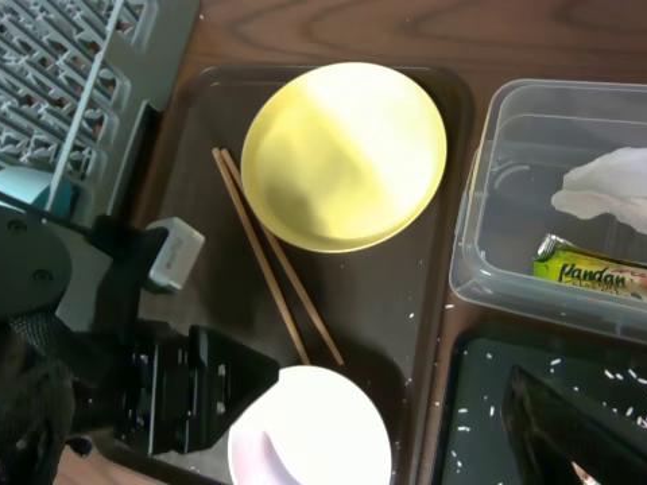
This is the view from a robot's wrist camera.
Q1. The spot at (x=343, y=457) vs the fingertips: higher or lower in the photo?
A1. lower

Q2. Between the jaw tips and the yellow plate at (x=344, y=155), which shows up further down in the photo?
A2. the jaw tips

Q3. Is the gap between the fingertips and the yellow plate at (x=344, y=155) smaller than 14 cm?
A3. no

